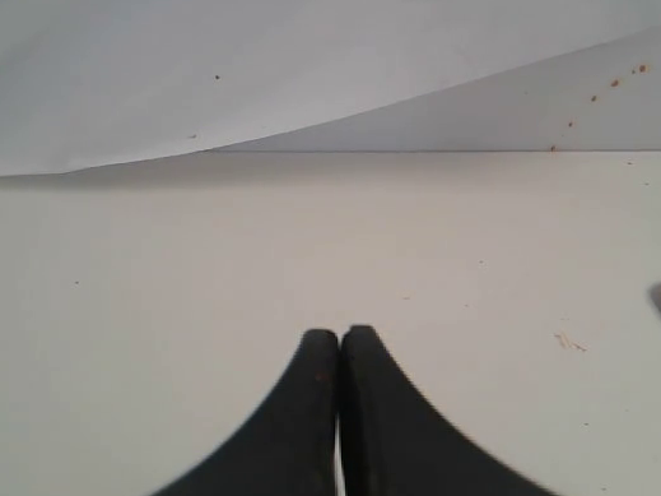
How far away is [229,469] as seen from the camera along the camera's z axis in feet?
0.244

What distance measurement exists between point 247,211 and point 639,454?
1.209ft

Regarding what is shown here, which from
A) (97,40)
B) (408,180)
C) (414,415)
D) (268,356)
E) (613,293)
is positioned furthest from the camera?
(408,180)

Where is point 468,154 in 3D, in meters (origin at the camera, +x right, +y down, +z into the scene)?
(0.155, -0.105, 0.702)

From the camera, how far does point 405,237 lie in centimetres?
54.3

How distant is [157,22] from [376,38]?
195mm

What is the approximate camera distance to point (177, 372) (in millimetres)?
400

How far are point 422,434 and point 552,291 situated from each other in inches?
16.72

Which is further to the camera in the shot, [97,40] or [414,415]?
[97,40]

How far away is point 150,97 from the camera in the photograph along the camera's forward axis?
58.2cm

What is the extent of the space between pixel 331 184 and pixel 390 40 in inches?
5.88

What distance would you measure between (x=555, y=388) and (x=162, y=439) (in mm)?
236

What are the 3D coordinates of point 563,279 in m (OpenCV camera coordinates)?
(0.182, 0.025, 0.491)

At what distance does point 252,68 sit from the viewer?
0.575 metres

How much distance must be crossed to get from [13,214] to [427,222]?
0.373 m

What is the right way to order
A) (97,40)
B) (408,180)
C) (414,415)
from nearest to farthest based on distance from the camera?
(414,415) < (97,40) < (408,180)

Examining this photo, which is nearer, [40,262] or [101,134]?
[40,262]

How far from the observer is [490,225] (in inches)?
22.15

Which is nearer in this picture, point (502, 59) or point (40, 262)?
point (40, 262)

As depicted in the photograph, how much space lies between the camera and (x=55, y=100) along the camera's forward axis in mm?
579

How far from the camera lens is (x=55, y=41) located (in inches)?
21.66

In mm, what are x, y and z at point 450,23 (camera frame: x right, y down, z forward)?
(109, -205, 569)

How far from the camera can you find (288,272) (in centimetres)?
49.6
